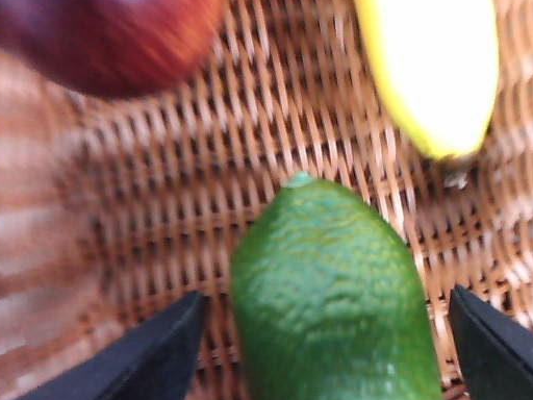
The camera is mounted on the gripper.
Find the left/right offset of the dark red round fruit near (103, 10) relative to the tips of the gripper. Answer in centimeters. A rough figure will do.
5 left
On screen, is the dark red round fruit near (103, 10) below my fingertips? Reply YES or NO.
NO
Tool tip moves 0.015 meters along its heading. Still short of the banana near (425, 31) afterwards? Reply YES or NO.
YES
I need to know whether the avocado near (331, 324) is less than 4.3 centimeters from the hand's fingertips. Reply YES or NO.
YES
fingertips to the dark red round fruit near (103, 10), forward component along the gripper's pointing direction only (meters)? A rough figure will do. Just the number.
0.01
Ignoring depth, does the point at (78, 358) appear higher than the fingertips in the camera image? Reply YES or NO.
NO
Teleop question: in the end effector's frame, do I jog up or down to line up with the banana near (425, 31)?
up
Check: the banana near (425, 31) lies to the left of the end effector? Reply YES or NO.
NO
